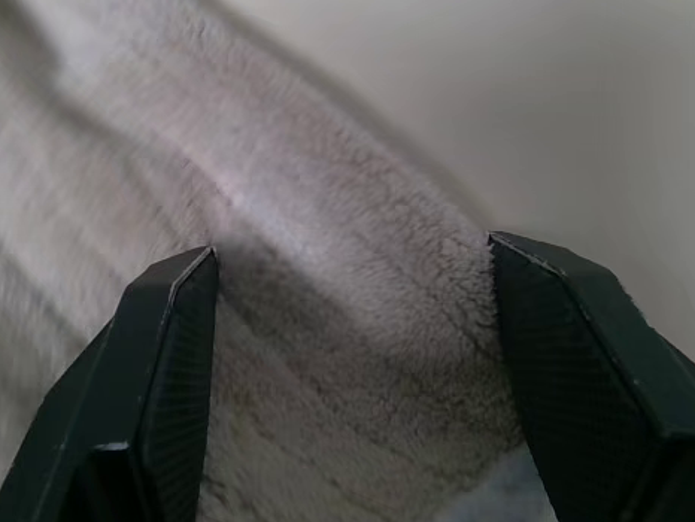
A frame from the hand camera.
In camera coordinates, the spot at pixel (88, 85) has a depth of 4.1 inches.
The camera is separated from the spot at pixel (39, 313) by 3.5 inches.
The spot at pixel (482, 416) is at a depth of 3.6 inches.
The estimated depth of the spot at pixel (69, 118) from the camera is 4.0 inches.
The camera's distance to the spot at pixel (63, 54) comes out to 4.1 inches.
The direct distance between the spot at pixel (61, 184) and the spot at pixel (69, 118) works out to 0.5 inches.
